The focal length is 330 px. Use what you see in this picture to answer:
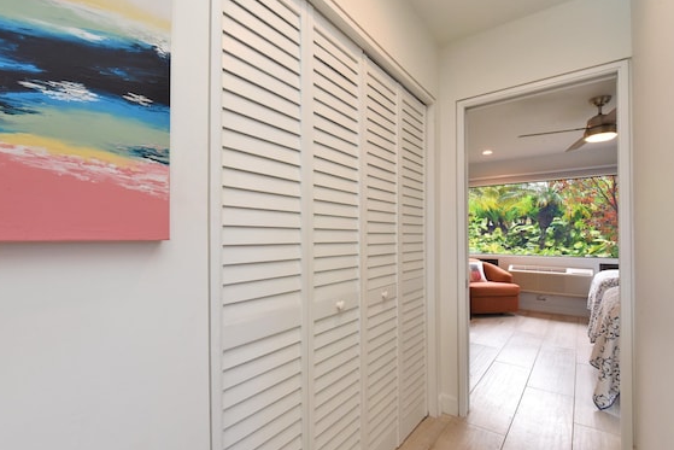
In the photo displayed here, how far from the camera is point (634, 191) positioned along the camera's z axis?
5.70ft

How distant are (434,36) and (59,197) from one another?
92.0 inches

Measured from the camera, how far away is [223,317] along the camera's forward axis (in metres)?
0.94

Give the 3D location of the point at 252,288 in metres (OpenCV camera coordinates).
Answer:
(-0.27, 0.20, 1.04)

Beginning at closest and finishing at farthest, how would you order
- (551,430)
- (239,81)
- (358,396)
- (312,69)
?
(239,81) < (312,69) < (358,396) < (551,430)

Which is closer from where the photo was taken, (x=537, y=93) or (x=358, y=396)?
(x=358, y=396)

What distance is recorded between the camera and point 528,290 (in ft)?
17.2

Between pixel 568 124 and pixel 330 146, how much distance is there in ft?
11.9

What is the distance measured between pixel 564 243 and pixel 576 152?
157 centimetres

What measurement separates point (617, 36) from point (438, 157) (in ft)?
3.57

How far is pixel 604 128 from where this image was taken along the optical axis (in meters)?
2.88

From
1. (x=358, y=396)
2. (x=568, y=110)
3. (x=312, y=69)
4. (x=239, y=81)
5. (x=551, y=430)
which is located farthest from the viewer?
(x=568, y=110)

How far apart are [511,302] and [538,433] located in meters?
3.12

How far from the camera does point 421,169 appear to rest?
2167 mm

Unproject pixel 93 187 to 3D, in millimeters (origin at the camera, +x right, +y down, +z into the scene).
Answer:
(-486, -75, 647)

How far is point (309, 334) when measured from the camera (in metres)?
1.25

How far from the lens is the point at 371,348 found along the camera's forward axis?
5.37ft

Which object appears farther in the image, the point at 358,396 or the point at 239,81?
the point at 358,396

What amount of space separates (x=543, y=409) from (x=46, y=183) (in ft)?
9.49

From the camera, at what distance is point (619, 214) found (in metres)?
1.83

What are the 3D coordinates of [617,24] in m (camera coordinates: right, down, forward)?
(1.50, -1.07, 1.79)

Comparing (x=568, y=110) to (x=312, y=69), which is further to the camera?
(x=568, y=110)

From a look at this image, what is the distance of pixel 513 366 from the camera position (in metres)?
3.01
